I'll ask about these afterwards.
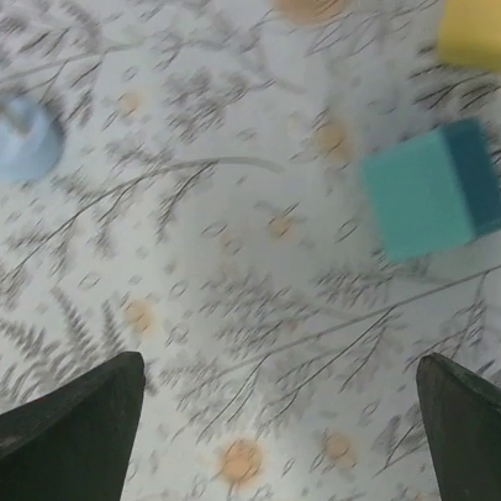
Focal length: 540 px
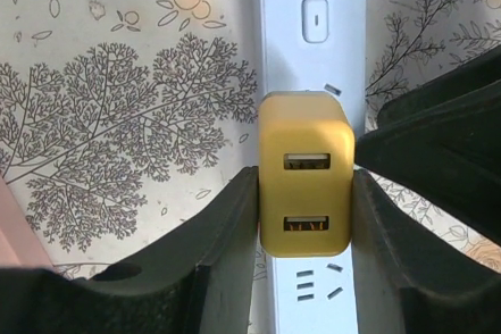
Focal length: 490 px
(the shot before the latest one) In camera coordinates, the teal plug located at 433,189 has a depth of 18.7 cm.
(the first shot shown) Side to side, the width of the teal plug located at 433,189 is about 4.4 cm.
